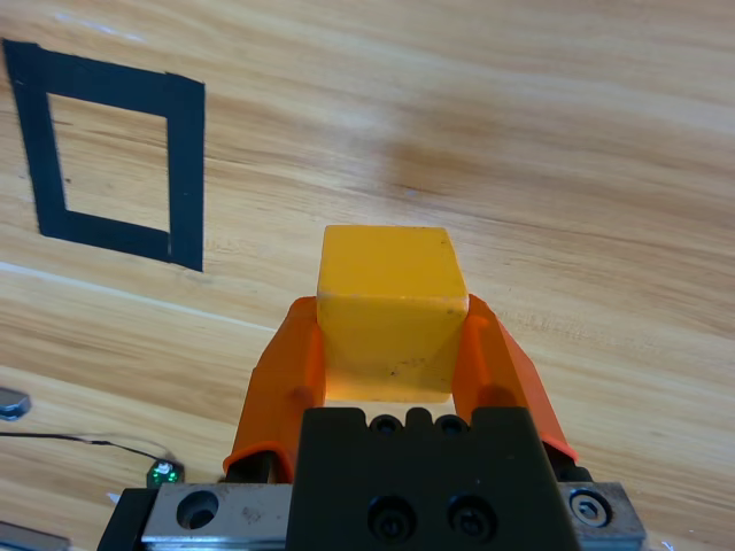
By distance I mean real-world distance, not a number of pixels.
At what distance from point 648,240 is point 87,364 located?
1.151ft

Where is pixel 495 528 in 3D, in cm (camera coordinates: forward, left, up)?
(6.3, -1.8, -3.4)

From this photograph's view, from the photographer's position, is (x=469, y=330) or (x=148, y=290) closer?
(x=469, y=330)

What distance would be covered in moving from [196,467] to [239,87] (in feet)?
0.921

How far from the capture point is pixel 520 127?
0.648ft

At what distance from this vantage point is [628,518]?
2.96 inches

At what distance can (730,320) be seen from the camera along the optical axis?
0.741 feet

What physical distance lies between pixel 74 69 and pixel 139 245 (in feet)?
0.302

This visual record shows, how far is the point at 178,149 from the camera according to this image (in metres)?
0.226

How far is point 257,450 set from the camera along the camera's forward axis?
3.50 inches

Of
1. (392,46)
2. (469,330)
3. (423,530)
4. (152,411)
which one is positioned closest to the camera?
(423,530)

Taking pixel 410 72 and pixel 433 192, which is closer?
pixel 410 72

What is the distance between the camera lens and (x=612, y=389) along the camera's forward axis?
0.256m

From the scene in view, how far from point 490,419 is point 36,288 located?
0.311 m

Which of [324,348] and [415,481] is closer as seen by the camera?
[415,481]

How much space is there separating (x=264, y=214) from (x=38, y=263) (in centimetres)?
15.6

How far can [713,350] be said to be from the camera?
9.26 inches

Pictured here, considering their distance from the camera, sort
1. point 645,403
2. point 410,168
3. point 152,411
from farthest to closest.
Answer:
point 152,411 → point 645,403 → point 410,168

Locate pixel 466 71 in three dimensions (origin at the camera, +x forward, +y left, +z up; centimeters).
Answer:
(19.0, -4.2, 9.1)

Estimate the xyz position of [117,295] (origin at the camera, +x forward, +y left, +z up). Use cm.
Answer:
(27.6, 15.4, -0.7)

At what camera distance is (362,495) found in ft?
0.218

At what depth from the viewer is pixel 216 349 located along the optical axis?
0.936 feet

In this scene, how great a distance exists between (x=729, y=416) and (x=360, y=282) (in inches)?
10.01
